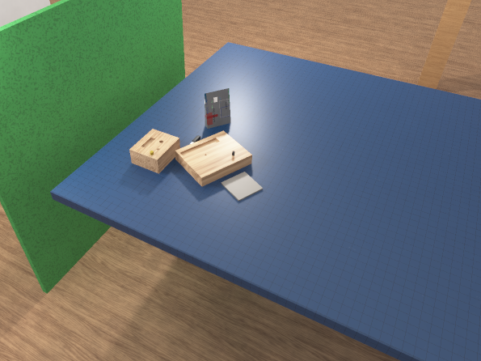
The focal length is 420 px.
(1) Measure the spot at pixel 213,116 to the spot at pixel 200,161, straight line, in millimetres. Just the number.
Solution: 198
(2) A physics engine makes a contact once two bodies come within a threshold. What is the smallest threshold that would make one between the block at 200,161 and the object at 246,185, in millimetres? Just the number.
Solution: 18
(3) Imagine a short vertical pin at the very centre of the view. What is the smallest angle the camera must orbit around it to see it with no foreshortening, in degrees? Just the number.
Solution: 43
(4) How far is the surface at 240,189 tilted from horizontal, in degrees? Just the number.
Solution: 0
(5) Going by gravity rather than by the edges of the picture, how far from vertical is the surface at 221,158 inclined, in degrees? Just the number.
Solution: 90
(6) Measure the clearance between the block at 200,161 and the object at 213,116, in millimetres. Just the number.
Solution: 62
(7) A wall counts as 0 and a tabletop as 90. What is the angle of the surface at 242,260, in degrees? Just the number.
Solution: 90
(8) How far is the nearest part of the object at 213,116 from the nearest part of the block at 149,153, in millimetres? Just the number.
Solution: 127
